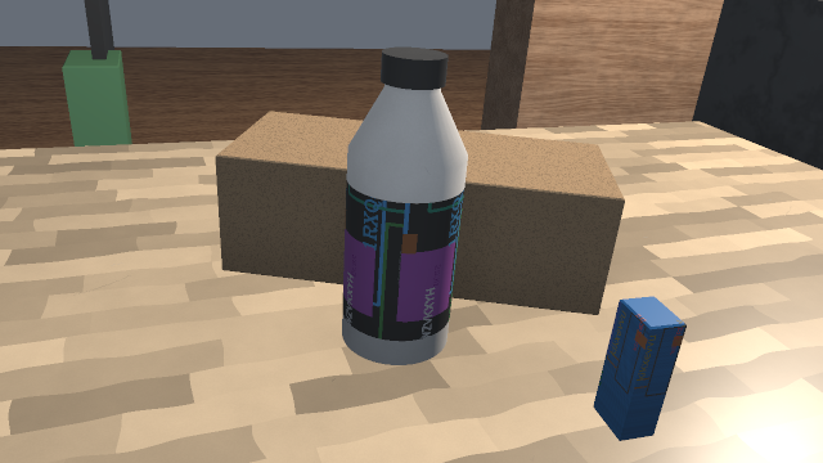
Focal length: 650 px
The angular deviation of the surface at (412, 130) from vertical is 28°.
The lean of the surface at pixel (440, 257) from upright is 0°.
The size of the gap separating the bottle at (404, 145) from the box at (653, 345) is 8 cm.
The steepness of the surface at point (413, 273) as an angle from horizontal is 90°.
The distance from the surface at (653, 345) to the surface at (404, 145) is 14 cm.
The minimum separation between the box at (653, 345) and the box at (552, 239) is 8 cm.
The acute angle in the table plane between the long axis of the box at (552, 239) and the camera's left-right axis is 6°.
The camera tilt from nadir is 64°.
